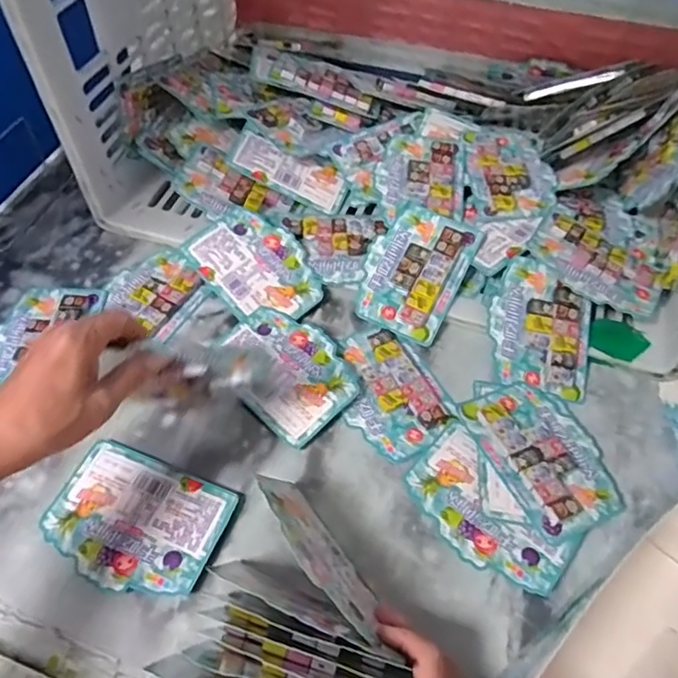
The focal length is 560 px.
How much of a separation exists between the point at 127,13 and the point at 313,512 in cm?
54.7

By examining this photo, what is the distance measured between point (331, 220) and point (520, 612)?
43.7cm

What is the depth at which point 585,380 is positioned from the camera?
566mm

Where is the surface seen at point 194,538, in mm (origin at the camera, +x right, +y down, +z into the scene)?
(-119, 164, 463)

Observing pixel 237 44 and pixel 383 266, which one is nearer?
pixel 383 266

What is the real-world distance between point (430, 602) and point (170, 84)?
627mm

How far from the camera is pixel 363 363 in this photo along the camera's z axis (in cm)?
56.9

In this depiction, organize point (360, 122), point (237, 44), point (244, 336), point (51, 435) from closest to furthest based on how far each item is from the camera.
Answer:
point (51, 435) → point (244, 336) → point (360, 122) → point (237, 44)

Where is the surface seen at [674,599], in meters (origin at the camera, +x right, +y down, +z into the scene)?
(0.258, 0.200, 0.431)

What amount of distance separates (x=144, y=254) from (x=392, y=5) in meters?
0.48

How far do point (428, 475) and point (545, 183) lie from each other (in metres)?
0.38

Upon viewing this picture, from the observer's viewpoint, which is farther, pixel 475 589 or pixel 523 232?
pixel 523 232

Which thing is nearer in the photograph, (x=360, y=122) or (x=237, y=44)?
(x=360, y=122)

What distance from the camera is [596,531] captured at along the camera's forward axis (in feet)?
1.59

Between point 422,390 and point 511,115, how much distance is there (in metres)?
0.45

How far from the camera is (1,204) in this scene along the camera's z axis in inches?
27.05

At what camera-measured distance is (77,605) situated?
437 mm

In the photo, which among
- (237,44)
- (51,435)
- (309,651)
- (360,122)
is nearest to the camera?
(51,435)

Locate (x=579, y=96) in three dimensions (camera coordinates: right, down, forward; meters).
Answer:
(0.293, -0.295, 0.683)

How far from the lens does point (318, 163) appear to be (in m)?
0.68

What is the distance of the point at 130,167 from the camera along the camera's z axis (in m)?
0.67

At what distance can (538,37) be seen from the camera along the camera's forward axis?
0.72 metres

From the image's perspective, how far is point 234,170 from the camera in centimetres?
65.4
